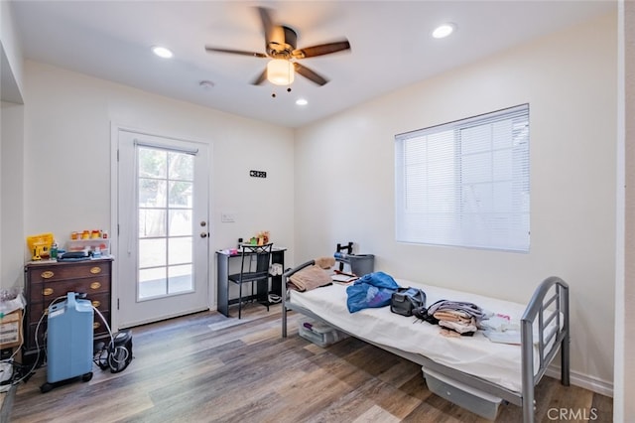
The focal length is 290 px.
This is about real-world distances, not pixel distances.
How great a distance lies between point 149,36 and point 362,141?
2.45 meters

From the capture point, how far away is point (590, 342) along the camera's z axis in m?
2.17

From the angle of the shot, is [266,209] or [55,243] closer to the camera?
[55,243]

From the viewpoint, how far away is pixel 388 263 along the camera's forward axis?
3492mm

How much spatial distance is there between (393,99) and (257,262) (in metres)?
2.86

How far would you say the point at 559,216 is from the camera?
2297mm

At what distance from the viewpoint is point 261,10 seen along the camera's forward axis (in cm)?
192

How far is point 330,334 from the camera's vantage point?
292cm

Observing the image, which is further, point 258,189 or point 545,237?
point 258,189

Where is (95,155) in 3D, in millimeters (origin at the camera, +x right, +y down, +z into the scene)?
(-2373, -600, 3156)

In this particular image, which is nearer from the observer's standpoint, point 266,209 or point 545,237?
point 545,237

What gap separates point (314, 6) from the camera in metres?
2.04

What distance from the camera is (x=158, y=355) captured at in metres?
2.73

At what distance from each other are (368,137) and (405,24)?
5.12 ft

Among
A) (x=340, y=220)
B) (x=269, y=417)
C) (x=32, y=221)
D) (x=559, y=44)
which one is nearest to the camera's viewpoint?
(x=269, y=417)

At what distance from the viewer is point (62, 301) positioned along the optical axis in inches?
102

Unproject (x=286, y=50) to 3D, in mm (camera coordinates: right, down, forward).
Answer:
(-244, -1258, 2301)

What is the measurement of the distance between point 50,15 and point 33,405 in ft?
9.08

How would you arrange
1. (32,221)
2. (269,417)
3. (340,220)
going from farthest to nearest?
(340,220)
(32,221)
(269,417)

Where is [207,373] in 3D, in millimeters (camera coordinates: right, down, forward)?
(-905, 1339, 2434)

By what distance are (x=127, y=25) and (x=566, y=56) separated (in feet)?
11.0

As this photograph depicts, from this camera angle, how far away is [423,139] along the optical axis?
3.27m

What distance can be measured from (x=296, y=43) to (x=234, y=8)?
1.70 feet
